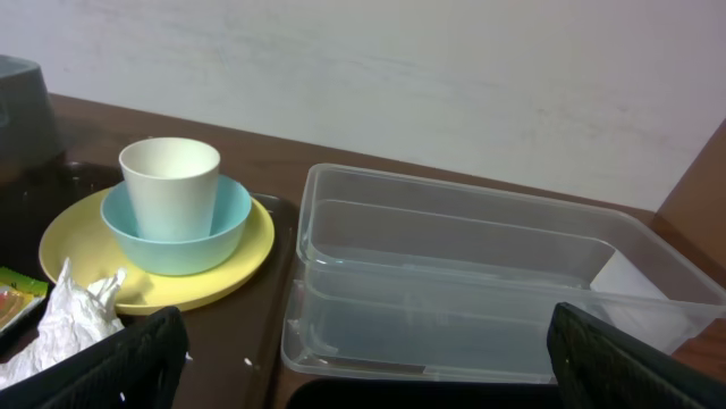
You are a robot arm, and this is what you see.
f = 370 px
The gripper backs away from the blue bowl seen at column 165, row 257 by moving to the right.
The way the blue bowl seen at column 165, row 257 must go, vertically in the frame, to land at the cup is up.
Vertical direction of the white tissue scrap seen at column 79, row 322 from the cup in the frame: down
Relative to the cup seen at column 170, row 165, the plate seen at column 79, row 239 is, in the camera's directions, 3.1 inches left, 2.6 inches down and 0.2 inches back.
To sit at the horizontal centre of the frame, the white tissue scrap should move right.
